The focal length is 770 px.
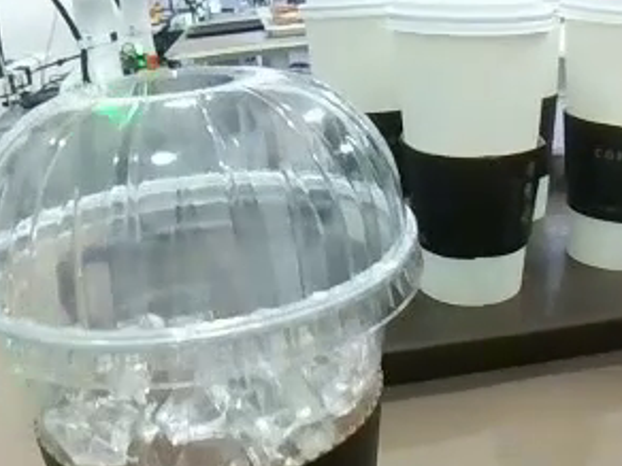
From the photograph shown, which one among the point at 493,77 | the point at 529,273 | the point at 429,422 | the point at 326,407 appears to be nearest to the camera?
the point at 326,407

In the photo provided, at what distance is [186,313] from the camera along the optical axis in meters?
0.124

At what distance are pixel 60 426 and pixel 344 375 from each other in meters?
0.053

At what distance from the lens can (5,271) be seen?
12.6cm

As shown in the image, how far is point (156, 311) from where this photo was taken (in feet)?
0.408

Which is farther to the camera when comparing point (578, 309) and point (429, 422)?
point (578, 309)

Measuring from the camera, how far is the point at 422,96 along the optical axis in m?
0.387

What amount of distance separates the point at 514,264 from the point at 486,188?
0.194 ft

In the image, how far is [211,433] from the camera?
0.129 meters

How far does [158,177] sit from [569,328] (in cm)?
27.7

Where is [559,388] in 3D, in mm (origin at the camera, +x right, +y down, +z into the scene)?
(120, 73, 354)

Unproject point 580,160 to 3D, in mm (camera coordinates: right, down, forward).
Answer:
(163, -47, 452)

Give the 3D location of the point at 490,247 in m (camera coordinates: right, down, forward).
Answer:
(0.098, 0.007, 0.414)

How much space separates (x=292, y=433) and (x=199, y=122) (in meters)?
0.058

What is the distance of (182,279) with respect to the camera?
127mm

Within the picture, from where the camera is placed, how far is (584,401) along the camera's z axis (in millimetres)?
342

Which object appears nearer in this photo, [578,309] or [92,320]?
[92,320]

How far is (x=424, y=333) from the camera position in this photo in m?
0.412

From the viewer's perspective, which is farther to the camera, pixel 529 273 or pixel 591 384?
pixel 529 273

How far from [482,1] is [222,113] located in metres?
0.260

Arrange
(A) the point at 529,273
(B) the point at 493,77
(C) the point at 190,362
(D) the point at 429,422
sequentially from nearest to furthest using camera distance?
(C) the point at 190,362 < (D) the point at 429,422 < (B) the point at 493,77 < (A) the point at 529,273

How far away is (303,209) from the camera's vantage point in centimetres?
13.5

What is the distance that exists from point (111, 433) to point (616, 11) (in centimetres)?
37.2
